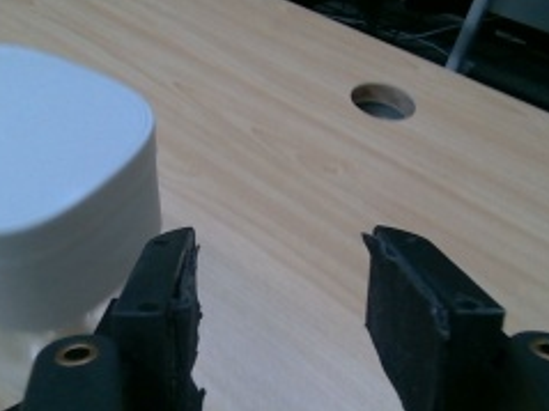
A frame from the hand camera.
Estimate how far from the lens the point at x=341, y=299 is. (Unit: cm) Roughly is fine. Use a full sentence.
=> From where the picture was taken, the point at x=341, y=299 is about 26 cm away.
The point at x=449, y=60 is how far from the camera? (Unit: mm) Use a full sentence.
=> From the viewpoint of this photo, the point at x=449, y=60 is 1702 mm away.
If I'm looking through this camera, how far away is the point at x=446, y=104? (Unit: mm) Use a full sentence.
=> Relative to the camera, the point at x=446, y=104 sits at a depth of 402 mm.
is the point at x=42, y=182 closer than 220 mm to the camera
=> Yes.
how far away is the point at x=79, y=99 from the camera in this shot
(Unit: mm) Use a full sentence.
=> The z-distance from the camera to the point at x=79, y=99 is 150 mm.
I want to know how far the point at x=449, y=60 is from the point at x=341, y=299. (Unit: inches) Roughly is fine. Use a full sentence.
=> distance from the point at x=449, y=60 to the point at x=341, y=299 is roughly 64 in
